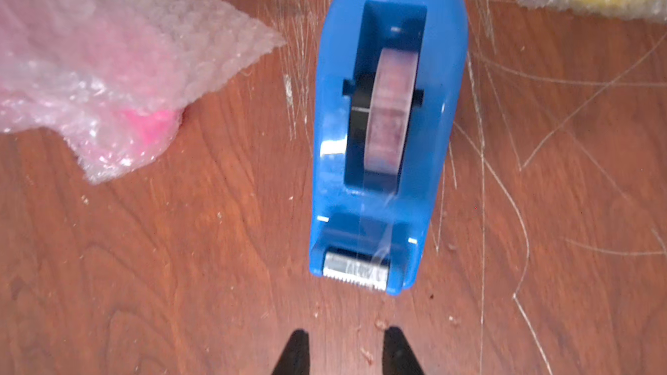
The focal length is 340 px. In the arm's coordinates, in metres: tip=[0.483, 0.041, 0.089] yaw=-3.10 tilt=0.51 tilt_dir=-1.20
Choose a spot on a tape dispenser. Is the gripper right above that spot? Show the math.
Tape dispenser: at (389, 124)
Spot straight below the gripper: (377, 269)
Error right in the picture ≈ 0.010 m
Error up in the picture ≈ 0.063 m
Picture right, in the arm's axes = (cos(yaw), sin(yaw)) = (cos(-3.10), sin(-3.10)) = (-0.999, -0.042)
Picture up, in the arm's axes = (-sin(yaw), cos(yaw)) = (0.042, -0.999)
Move = error right × picture right + error up × picture up = 0.010 × (-0.999, -0.042) + 0.063 × (0.042, -0.999) = (-0.007, -0.063) m
Goal = tip + move = (0.483, 0.041) + (-0.007, -0.063) = (0.476, -0.022) m
Length of the move = √((-0.007)² + (-0.063)²) = 0.063 m
Lined up (within 0.02 m)? 0.063 ≥ 0.02, so no
